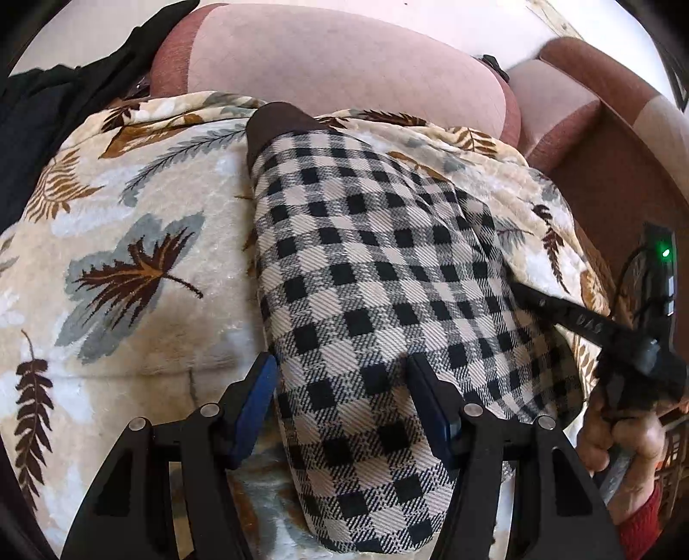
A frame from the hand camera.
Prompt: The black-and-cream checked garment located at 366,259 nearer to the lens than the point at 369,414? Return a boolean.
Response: False

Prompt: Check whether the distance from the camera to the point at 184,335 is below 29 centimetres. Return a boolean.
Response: True

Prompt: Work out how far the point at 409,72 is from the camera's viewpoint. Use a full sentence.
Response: Looking through the camera, the point at 409,72 is about 35.0 centimetres away.

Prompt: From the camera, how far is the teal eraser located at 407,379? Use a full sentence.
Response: I'd need a view that shows the teal eraser, and this one doesn't.

